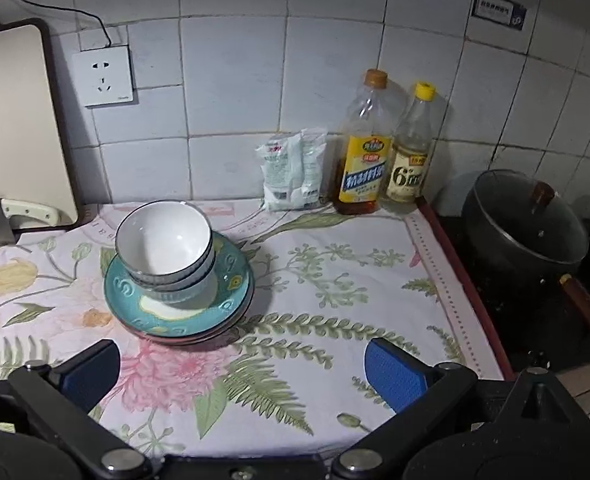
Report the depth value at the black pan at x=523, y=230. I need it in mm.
604 mm.

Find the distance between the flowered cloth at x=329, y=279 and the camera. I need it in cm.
60.7 cm.

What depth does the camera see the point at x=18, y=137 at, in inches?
19.9 in.

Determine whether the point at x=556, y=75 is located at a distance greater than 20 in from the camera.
Yes.

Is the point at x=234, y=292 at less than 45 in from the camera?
Yes.

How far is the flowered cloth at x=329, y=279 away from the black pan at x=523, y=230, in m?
0.346 m.

